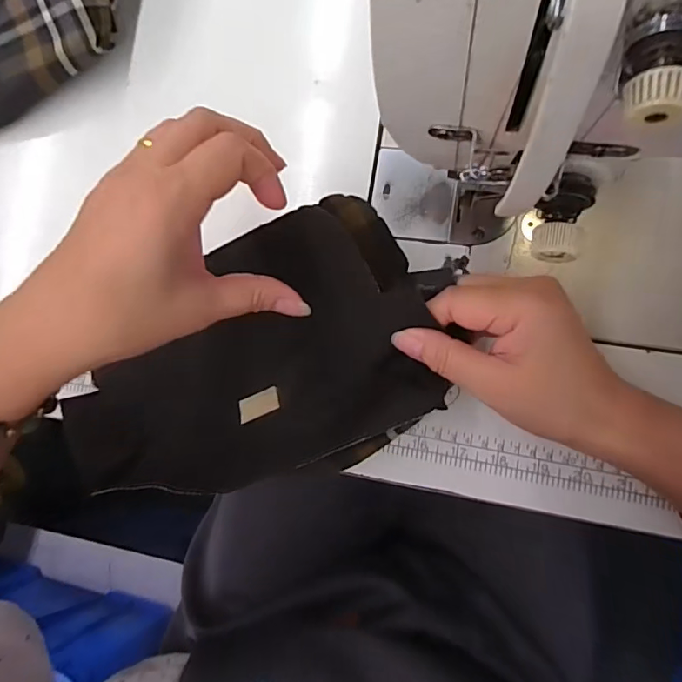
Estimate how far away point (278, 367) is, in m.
0.278
